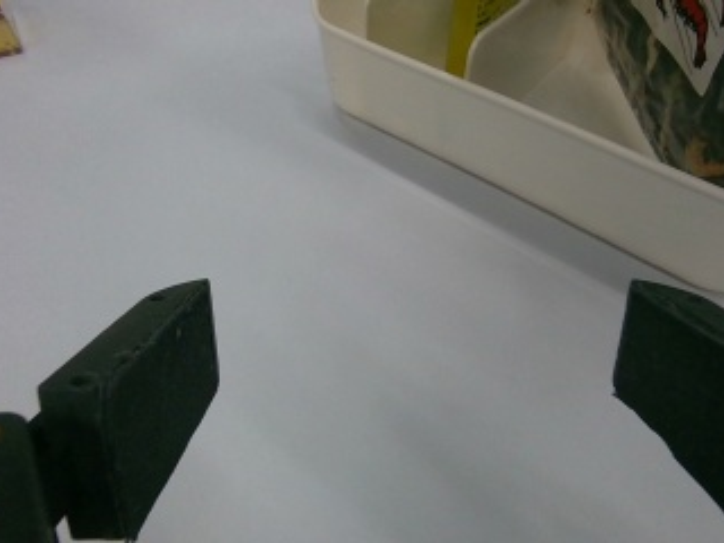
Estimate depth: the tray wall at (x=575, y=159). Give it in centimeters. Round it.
18 cm
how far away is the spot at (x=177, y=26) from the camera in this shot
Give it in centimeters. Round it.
32 cm
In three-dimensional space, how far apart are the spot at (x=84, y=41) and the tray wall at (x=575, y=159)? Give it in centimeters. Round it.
30 cm
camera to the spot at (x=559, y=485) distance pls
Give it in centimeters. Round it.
15 cm
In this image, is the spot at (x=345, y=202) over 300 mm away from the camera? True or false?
false
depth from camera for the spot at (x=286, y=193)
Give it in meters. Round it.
0.22 m
